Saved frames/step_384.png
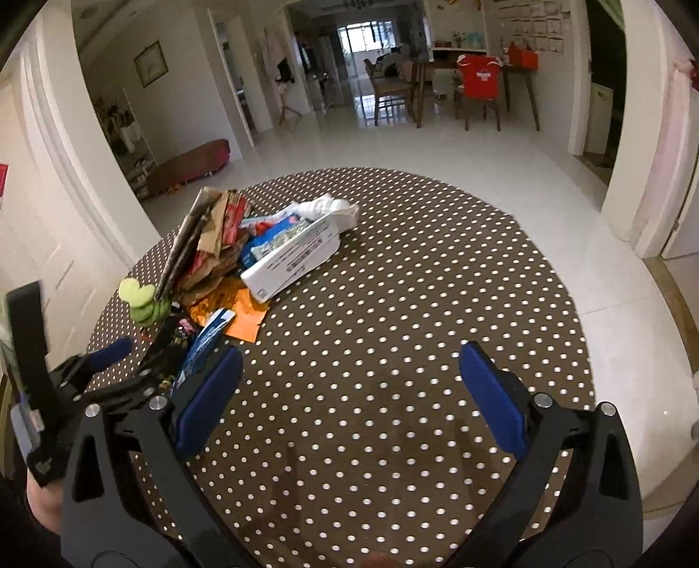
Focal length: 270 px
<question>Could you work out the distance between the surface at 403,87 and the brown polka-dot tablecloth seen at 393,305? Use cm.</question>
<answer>298.9 cm</answer>
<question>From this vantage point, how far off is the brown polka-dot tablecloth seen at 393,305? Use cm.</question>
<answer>20.0 cm</answer>
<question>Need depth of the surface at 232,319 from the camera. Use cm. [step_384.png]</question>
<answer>22.0 cm</answer>
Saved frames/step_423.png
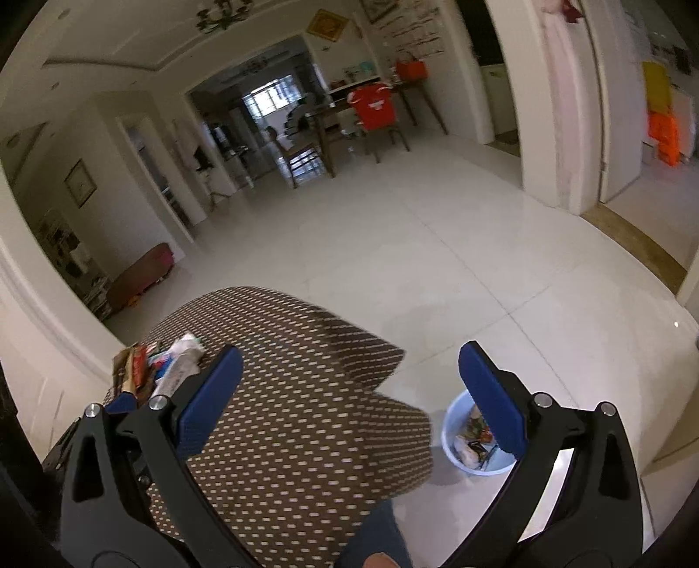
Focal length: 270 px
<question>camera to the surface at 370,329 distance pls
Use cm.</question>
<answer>115.0 cm</answer>
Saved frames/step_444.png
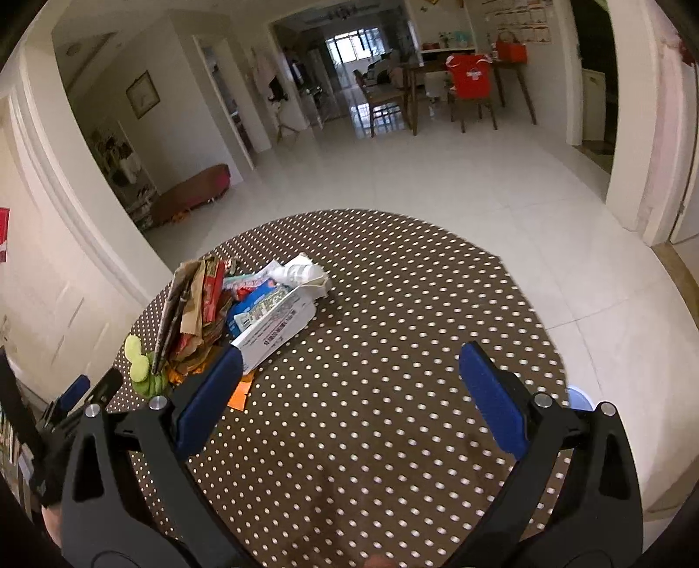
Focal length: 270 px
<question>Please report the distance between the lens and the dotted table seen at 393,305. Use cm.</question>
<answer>23.2 cm</answer>
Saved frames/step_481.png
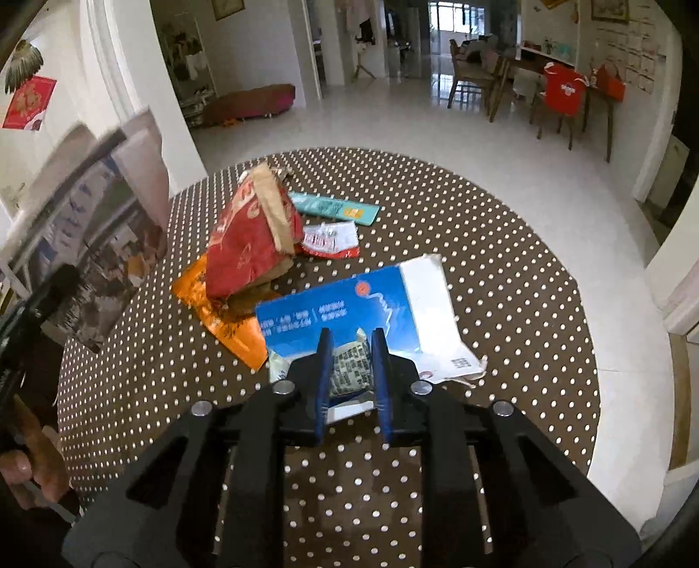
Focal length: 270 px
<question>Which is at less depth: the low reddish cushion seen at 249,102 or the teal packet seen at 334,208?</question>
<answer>the teal packet</answer>
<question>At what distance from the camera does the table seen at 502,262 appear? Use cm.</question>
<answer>19.7 cm</answer>
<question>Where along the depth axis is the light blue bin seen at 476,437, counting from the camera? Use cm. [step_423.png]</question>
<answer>62.4 cm</answer>
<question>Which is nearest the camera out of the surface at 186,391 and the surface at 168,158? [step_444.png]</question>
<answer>the surface at 186,391</answer>
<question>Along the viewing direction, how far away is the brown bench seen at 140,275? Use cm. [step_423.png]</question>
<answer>244.5 cm</answer>
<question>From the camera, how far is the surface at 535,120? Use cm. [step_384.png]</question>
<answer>196.4 cm</answer>
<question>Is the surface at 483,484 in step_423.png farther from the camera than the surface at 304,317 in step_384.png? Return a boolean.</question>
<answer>true</answer>
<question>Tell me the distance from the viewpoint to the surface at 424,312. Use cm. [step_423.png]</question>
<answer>110.4 cm</answer>
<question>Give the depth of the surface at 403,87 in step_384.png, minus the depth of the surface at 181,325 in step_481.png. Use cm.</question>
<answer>206.3 cm</answer>
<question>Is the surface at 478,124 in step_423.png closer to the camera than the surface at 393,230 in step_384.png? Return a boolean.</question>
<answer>false</answer>
